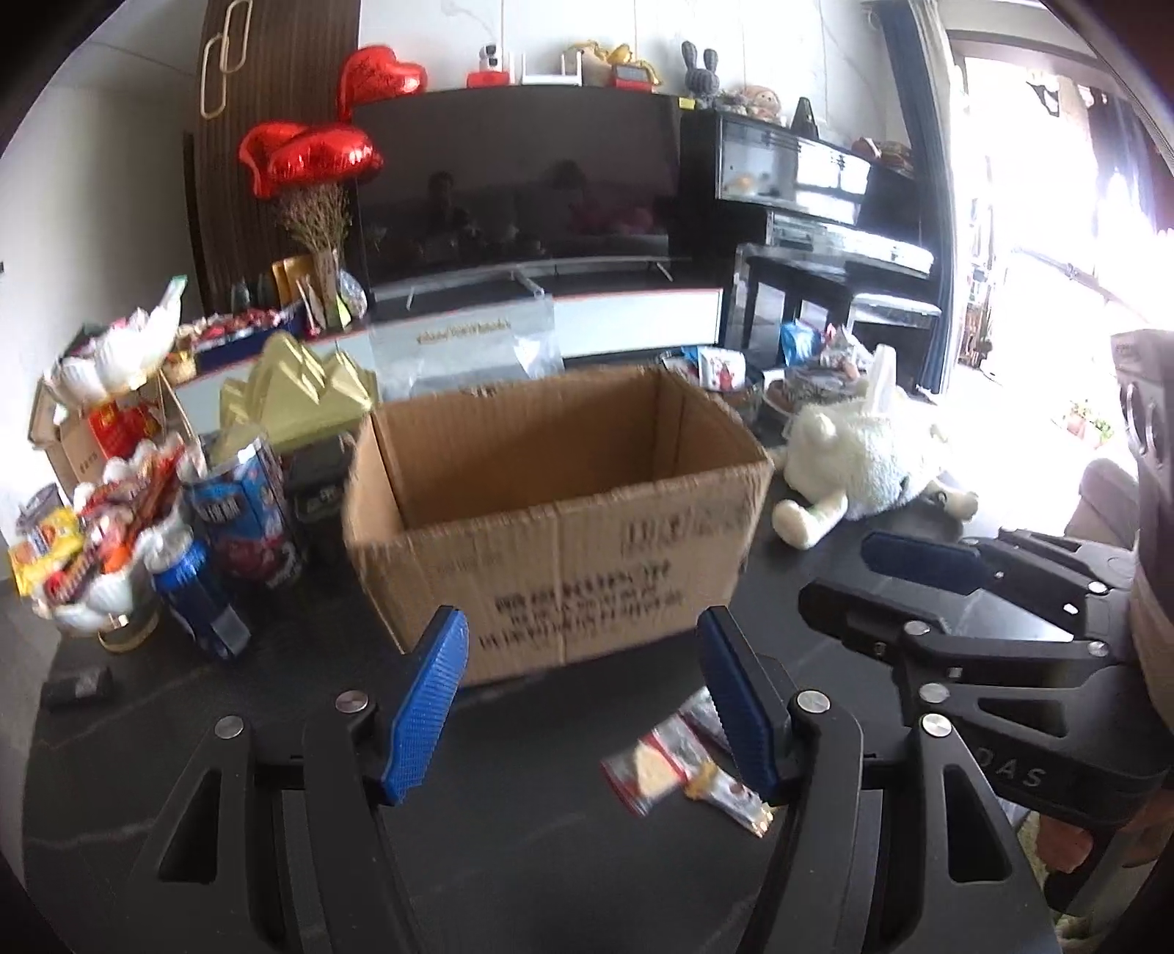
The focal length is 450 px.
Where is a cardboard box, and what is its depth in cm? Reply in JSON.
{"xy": [580, 511], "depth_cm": 21.4}
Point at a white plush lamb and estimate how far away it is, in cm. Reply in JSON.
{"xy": [866, 455], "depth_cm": 38.0}
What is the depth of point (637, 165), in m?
1.338
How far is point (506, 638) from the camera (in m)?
0.263
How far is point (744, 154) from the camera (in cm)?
126.3
